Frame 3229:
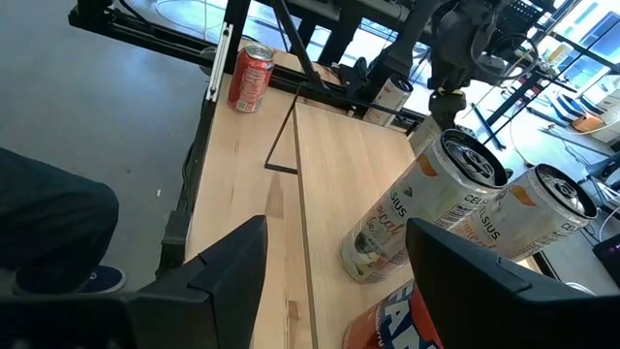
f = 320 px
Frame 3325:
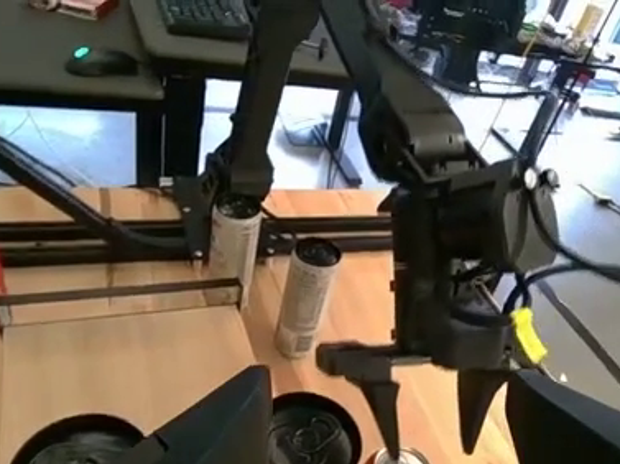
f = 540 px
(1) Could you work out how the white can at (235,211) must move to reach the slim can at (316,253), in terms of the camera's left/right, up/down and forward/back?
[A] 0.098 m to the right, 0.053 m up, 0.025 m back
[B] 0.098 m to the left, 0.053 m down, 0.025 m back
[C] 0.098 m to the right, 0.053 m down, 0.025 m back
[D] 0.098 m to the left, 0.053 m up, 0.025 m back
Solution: [C] 0.098 m to the right, 0.053 m down, 0.025 m back
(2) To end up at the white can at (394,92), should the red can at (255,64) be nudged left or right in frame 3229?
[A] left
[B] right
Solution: [B] right
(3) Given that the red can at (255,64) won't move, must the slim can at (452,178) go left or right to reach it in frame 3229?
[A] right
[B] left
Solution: [B] left
